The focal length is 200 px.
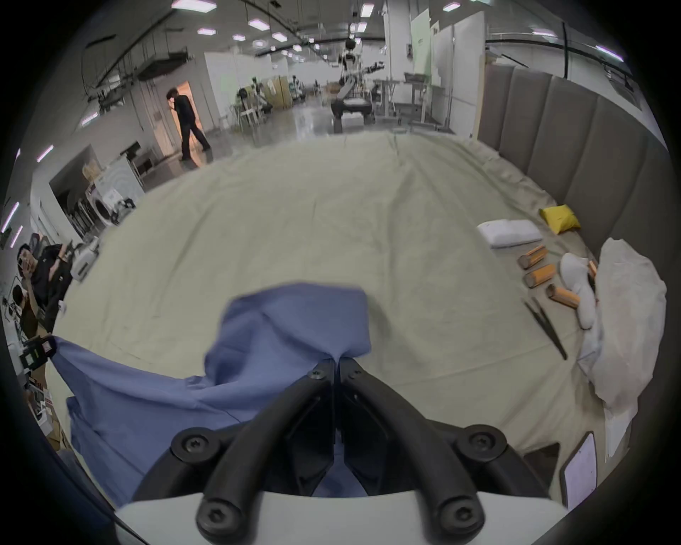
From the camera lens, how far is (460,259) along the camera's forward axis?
24.0 cm

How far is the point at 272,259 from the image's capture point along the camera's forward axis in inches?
10.67

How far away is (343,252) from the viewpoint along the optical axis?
0.875 ft

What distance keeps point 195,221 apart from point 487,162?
780 mm

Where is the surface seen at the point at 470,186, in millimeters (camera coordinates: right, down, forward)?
(276, -185, 346)

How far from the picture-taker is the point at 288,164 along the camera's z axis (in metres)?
0.484

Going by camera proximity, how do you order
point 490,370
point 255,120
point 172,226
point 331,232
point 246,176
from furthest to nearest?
point 255,120 > point 246,176 > point 172,226 > point 331,232 > point 490,370

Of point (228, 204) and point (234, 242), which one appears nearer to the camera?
point (234, 242)

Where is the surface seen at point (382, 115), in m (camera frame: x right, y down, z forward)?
(0.727, -2.738, 2.757)

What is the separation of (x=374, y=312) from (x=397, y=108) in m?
4.772

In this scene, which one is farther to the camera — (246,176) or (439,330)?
(246,176)

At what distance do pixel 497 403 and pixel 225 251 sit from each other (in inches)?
16.33

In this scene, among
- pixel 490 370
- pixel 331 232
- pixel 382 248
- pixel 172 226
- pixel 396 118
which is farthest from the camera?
pixel 396 118

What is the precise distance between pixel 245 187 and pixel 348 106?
340.4cm

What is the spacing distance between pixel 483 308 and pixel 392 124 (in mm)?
3433

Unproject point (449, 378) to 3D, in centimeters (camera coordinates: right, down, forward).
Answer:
(10.5, 10.2, 15.9)

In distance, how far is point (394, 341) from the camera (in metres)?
0.190

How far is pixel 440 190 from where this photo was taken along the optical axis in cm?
33.9

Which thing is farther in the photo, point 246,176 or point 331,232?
point 246,176

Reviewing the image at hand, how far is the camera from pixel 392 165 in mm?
419

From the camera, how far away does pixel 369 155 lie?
0.467 meters

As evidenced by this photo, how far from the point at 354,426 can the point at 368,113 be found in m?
3.848

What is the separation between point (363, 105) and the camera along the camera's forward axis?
2.621 metres
